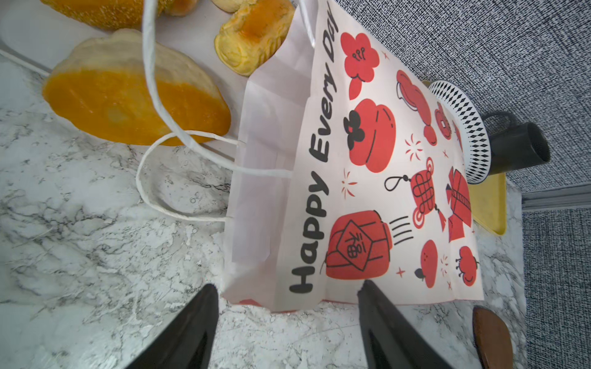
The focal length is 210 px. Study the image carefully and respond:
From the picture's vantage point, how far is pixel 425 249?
185mm

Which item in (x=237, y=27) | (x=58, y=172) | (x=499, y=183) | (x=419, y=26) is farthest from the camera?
(x=499, y=183)

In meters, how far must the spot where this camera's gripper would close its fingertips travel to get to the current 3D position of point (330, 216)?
0.057

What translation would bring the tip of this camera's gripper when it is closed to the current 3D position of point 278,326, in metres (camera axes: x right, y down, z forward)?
(-0.012, 0.109, 0.145)

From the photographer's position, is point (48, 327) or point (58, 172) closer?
point (48, 327)

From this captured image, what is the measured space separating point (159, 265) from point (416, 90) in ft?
1.026

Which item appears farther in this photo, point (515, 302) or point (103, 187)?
point (515, 302)

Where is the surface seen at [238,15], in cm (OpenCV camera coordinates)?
(-6.4, -20.0, 27.0)

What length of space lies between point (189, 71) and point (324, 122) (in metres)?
0.158

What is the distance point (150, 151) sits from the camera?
231 millimetres

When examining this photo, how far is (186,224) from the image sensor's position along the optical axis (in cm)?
22.8

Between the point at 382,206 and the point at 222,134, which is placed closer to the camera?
the point at 382,206

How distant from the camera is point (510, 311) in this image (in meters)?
0.420

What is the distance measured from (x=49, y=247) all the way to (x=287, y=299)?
220 mm

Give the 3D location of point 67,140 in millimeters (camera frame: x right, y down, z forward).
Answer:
(-219, -36, 204)

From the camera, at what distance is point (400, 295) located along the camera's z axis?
162 millimetres

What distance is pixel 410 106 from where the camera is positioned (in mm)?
200

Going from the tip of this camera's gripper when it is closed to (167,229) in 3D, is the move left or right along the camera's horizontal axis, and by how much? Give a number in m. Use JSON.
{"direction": "left", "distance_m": 0.128}

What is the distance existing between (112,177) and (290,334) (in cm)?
25.4

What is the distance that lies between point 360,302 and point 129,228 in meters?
0.222

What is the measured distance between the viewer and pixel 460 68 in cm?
42.4

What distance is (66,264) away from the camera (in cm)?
18.3

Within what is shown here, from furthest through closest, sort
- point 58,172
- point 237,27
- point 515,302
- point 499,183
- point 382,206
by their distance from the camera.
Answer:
point 499,183 > point 515,302 > point 237,27 > point 58,172 > point 382,206

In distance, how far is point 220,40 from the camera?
0.856ft

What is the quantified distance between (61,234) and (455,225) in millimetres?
386

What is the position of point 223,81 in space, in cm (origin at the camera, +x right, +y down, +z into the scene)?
(-8.9, -12.7, 28.7)

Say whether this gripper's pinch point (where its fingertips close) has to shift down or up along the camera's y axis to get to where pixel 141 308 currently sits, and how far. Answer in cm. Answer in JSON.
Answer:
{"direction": "down", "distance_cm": 6.4}
